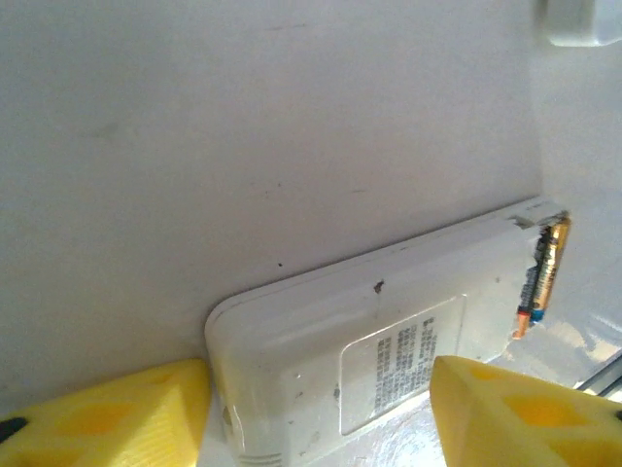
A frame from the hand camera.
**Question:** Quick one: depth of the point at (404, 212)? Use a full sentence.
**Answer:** The point at (404, 212) lies at roughly 10.5 cm from the camera.

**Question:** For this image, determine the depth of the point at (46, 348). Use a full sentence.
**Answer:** The point at (46, 348) has a depth from the camera of 7.1 cm.

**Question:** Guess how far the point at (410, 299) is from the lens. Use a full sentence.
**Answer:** The distance from the camera to the point at (410, 299) is 9.5 cm.

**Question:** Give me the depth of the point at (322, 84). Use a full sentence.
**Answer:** The picture puts the point at (322, 84) at a depth of 7.9 cm.

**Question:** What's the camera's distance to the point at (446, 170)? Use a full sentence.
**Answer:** The distance from the camera to the point at (446, 170) comes out to 10.7 cm.

